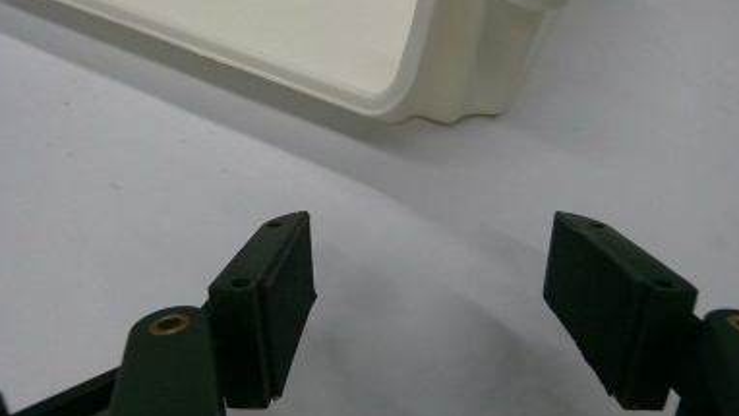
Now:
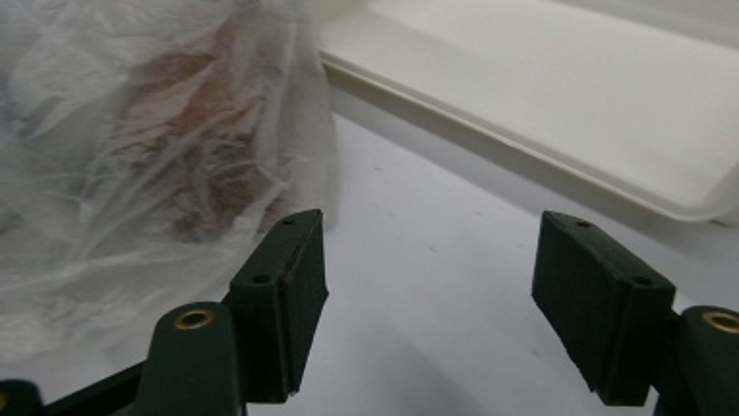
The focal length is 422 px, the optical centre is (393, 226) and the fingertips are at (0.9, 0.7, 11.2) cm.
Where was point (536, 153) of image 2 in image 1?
[230, 61]
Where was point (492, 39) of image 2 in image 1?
out of view
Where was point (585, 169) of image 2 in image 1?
[275, 71]
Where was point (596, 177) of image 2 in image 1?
[288, 78]
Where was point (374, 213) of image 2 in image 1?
[49, 154]
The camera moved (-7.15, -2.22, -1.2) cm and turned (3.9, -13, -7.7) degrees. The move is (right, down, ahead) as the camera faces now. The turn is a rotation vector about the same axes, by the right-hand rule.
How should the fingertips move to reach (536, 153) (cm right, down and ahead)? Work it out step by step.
In image 1: (230, 61)
Lens distortion: small
Without the rotation = (230, 61) rotated by (-3.9, 13, 7.7) degrees = (355, 88)
Parallax in x = 355 - 536 = -181 px
Pixels from centre = 355 - 393 = -38 px
Depth = (focal length · move right - pixels from centre · move ahead) / parallax = (422 · (-7.15) - (-38) · (-1.2)) / (-181) = (-3017.3 - 45.6) / (-181) = -3062.9 / (-181) = 16.9 cm
Right of the camera = (x - centre x) · depth / focal length = (536 - 393) · 16.9 / 422 = 5.7 cm
Down from the camera = (y - centre y) · depth / focal length = (153 - 226) · 16.9 / 422 = -2.9 cm
From the fingertips = (right, down, depth) - fingertips = (5.7, -2.9, 16.9) - (0.9, 0.7, 11.2) = (4.8, -3.6, 5.7) cm
Between the fingers? no
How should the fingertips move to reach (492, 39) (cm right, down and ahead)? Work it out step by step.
In image 1: out of view, so can't triangulate
Depth ≈ 26.8 cm
Right of the camera = (x - centre x) · depth / focal length = (492 - 393) · 26.8 / 422 = 6.3 cm
Down from the camera = (y - centre y) · depth / focal length = (39 - 226) · 26.8 / 422 = -11.9 cm
From the fingertips = (right, down, depth) - fingertips = (6.3, -11.9, 26.8) - (0.9, 0.7, 11.2) = (5.4, -12.6, 15.6) cm
Between the fingers? no
